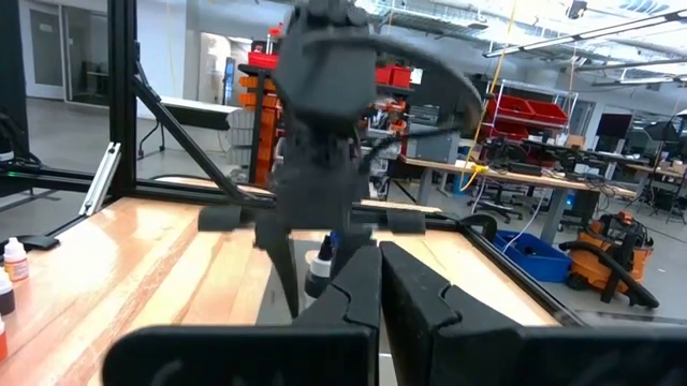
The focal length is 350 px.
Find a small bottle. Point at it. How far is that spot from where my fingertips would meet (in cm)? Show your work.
Where the fingertips would meet: at (379, 254), depth ≈ 10.9 cm
Small bottle: at (15, 252), depth ≈ 38.4 cm
Ahead = object depth − fingertip depth = 38.4 − 10.9 = 27.5 cm
Right of the fingertips ≈ -37.9 cm
Down from the fingertips ≈ 4.5 cm
Distance = √(ahead² + right² + down²) = √(27.5² + (-37.9)² + 4.5²) = 47.0 cm
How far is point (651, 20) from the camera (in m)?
4.19
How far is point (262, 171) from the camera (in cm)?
262.6
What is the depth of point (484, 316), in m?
0.06
